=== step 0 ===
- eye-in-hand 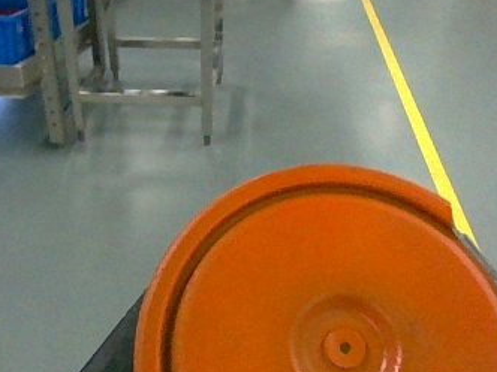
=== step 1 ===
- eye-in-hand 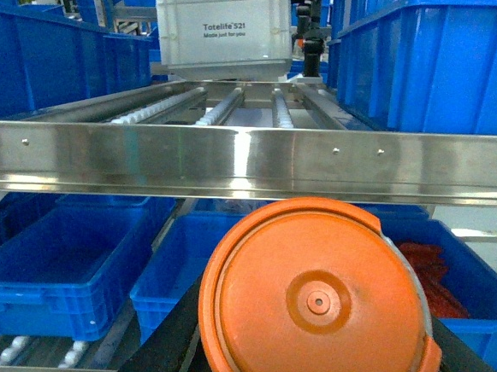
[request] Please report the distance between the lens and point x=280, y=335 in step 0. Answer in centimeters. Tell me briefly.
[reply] The depth of point x=280, y=335 in step 0 is 7 cm.
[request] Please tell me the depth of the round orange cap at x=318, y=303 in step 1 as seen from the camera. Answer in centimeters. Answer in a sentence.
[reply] Judging by eye, the round orange cap at x=318, y=303 in step 1 is 6 cm from the camera.
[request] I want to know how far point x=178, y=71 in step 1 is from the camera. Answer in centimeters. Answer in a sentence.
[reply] The distance between the lens and point x=178, y=71 in step 1 is 106 cm.
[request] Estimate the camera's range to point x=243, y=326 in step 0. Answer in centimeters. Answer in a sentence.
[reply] The camera is separated from point x=243, y=326 in step 0 by 7 cm.
